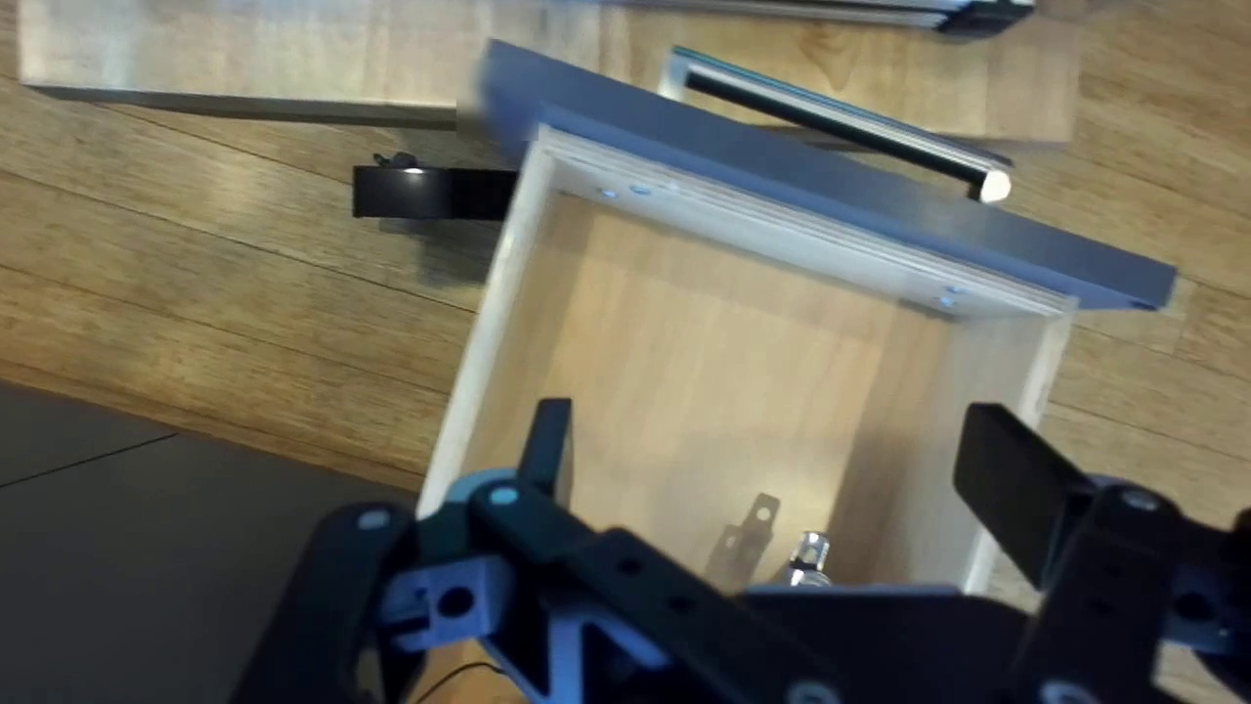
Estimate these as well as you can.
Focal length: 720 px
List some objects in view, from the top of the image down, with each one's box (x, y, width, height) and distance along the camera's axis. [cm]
- wooden drawer: [418, 45, 756, 546]; 42.4 cm
- silver metal object: [658, 47, 354, 156]; 35.3 cm
- black bracket: [352, 153, 165, 68]; 106.9 cm
- dark gray cabinet: [0, 387, 413, 317]; 66.9 cm
- silver metal object: [786, 532, 46, 55]; 39.0 cm

